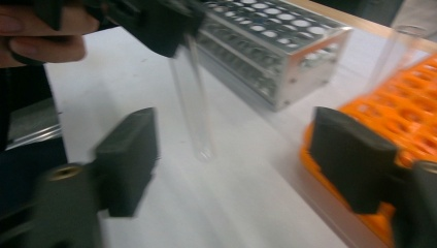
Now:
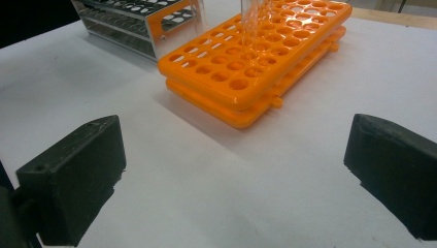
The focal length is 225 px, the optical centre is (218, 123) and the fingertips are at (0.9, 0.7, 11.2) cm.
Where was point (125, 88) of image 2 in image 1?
[231, 133]
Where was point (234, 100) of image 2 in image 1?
out of view
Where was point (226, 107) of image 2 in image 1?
out of view
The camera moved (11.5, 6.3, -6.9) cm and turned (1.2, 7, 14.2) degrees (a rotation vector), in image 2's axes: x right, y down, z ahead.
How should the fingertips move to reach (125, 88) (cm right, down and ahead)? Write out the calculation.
Match in image 1: (231, 133)
Lens distortion: small
Without the rotation = (231, 133) rotated by (-1.2, -7, -14.2) degrees = (206, 138)
Parallax in x = 206 - 125 = 81 px
Pixels from centre = 206 - 218 = -12 px
Depth = (focal length * move right - pixels from centre * move ahead) / parallax = (225 * 11.5 - (-12) * (-6.9)) / 81 = (2587.5 - 82.8) / 81 = 2504.7 / 81 = 30.9 cm
Right of the camera = (x - centre x) * depth / focal length = (125 - 218) * 30.9 / 225 = -12.8 cm
Down from the camera = (y - centre y) * depth / focal length = (88 - 123) * 30.9 / 225 = -4.8 cm
From the fingertips = (right, down, depth) - fingertips = (-12.8, -4.8, 30.9) - (0.9, 0.7, 11.2) = (-13.7, -5.5, 19.7) cm
Between the fingers? no
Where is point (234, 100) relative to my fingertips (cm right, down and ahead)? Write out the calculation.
Match in image 1: out of view, so can't triangulate
Depth ≈ 19.1 cm
Right of the camera = (x - centre x) * depth / focal length = (234 - 218) * 19.1 / 225 = 1.4 cm
Down from the camera = (y - centre y) * depth / focal length = (100 - 123) * 19.1 / 225 = -2.0 cm
From the fingertips = (right, down, depth) - fingertips = (1.4, -2.0, 19.1) - (0.9, 0.7, 11.2) = (0.5, -2.7, 7.9) cm
Between the fingers? no
